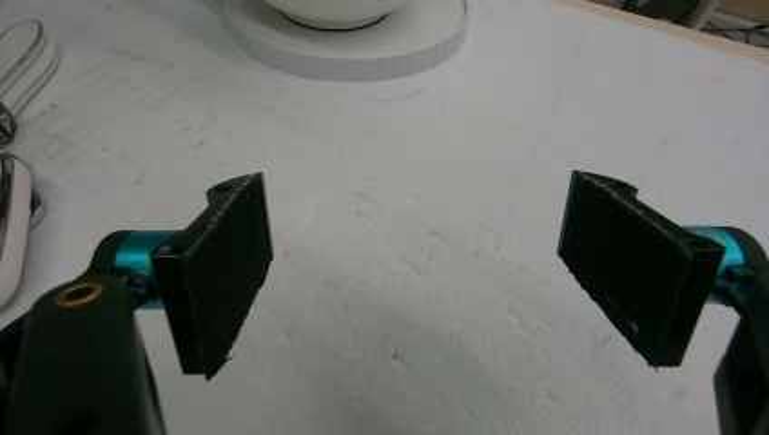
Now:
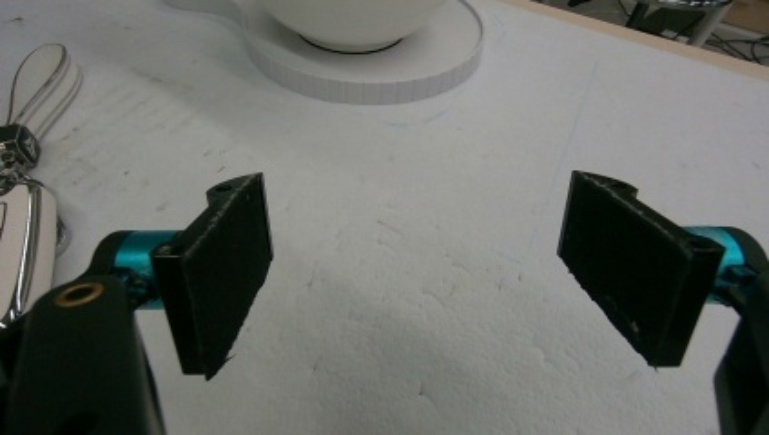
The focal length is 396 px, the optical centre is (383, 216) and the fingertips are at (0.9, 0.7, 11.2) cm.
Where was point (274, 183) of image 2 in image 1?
[254, 157]
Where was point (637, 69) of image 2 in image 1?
[623, 47]
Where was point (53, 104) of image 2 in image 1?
[29, 80]
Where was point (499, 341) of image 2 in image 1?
[474, 308]
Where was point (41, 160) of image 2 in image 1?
[17, 135]
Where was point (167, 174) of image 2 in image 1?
[146, 149]
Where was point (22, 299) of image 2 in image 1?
out of view
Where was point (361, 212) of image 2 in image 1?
[340, 185]
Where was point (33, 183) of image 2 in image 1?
[7, 157]
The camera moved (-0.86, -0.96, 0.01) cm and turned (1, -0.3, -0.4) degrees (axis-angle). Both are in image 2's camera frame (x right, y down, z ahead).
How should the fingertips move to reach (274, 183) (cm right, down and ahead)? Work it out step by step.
Same point in image 1: (254, 157)
Lens distortion: small
With the camera's turn undone = (254, 157) rotated by (-1, 0.3, 0.4) degrees = (257, 163)
Parallax in y = 163 - 183 = -20 px
Pixels from centre = 163 - 216 = -53 px
Depth = (focal length × move down - pixels from centre × move ahead) / parallax = (396 × (-0.96) - (-53) × 0.01) / (-20) = (-380.16 - (-0.53)) / (-20) = -379.63 / (-20) = 19.0 cm
Right of the camera = (x - centre x) × depth / focal length = (274 - 383) × 19.0 / 396 = -5.2 cm
Down from the camera = (y - centre y) × depth / focal length = (183 - 216) × 19.0 / 396 = -1.6 cm
From the fingertips = (right, down, depth) - fingertips = (-5.2, -1.6, 19.0) - (0.9, 0.7, 11.2) = (-6.1, -2.3, 7.8) cm
Between the fingers? no
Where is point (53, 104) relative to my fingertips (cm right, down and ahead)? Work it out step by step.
Same point in image 1: (29, 80)
Lens distortion: small
With the camera's turn undone = (29, 80) rotated by (-1, 0.3, 0.4) degrees = (36, 86)
Parallax in y = 86 - 104 = -18 px
Pixels from centre = 86 - 216 = -130 px
Depth = (focal length × move down - pixels from centre × move ahead) / parallax = (396 × (-0.96) - (-130) × 0.01) / (-18) = (-380.16 - (-1.3)) / (-18) = -378.86 / (-18) = 21.0 cm
Right of the camera ≈ -17.7 cm
Down from the camera ≈ -6.1 cm
From the fingertips = (right, down, depth) - fingertips = (-17.7, -6.1, 21.0) - (0.9, 0.7, 11.2) = (-18.6, -6.8, 9.8) cm
Between the fingers? no
